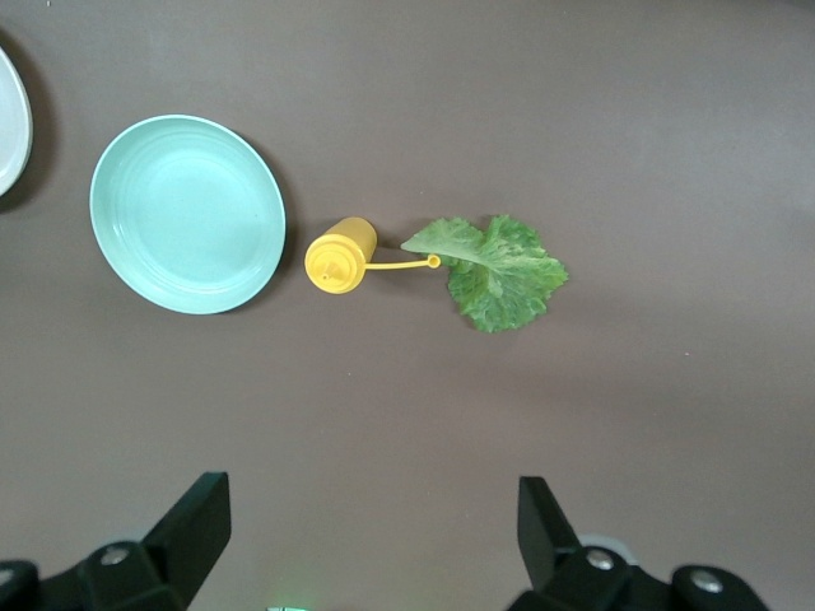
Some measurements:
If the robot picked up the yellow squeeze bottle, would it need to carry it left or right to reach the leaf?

right

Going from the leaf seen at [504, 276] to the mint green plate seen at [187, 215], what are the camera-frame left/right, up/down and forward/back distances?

0.330 m left, then 0.064 m up, then 0.003 m forward

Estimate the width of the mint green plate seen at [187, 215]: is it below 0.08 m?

nope

